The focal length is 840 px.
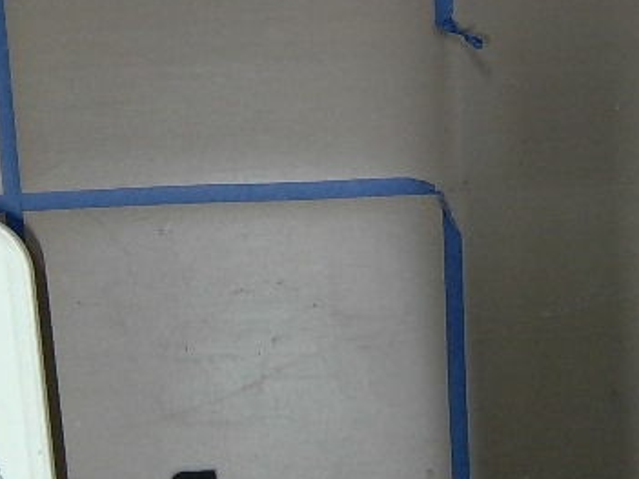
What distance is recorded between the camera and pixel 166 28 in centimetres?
45.8

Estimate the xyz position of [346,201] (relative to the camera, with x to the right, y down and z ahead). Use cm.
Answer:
(1.5, -2.1, 46.2)

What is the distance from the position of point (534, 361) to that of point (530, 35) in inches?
7.05

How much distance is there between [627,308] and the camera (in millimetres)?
453

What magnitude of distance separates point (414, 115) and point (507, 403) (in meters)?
0.169

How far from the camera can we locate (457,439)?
478 mm

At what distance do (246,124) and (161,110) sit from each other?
47 mm

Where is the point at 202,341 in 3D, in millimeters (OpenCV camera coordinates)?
(-64, 56, 486)

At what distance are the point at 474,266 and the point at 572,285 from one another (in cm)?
5.5

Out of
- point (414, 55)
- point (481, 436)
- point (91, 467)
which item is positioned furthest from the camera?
point (91, 467)

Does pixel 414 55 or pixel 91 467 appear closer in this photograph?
pixel 414 55

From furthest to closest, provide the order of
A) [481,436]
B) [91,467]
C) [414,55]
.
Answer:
[91,467] → [481,436] → [414,55]

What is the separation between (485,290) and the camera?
461 millimetres

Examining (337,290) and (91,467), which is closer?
(337,290)

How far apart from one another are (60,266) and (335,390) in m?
0.167

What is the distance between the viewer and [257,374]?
1.594 feet

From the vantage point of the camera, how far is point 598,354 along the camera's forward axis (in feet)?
1.507

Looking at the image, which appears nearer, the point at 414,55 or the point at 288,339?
the point at 414,55

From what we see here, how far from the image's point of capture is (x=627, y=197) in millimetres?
442

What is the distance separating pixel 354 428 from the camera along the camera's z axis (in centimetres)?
48.4

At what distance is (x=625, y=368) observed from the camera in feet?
1.505

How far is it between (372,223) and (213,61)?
0.122 meters

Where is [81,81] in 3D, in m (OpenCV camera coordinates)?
(-0.128, -0.086, 0.469)
